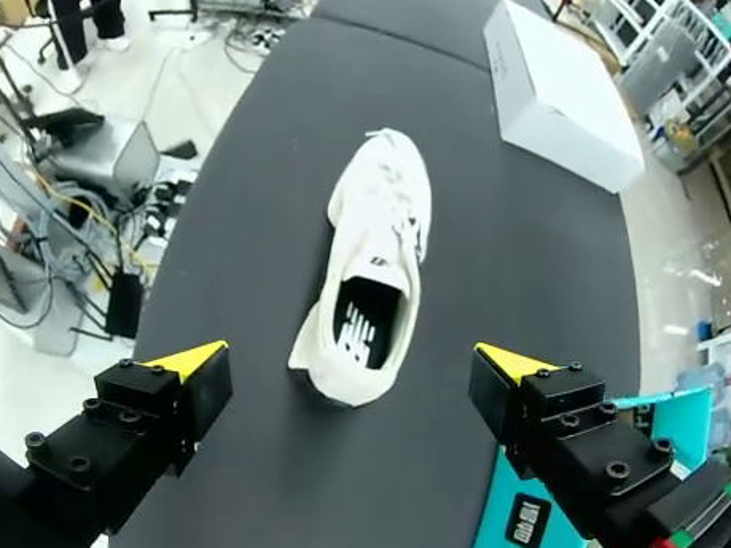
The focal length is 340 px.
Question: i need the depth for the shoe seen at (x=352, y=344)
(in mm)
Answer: 288 millimetres.

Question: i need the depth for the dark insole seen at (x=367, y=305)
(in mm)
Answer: 306 millimetres.

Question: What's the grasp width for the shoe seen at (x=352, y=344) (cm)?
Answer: 7.4 centimetres.

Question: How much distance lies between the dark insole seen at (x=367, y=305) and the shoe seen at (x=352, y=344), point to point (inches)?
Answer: 1.6 inches.

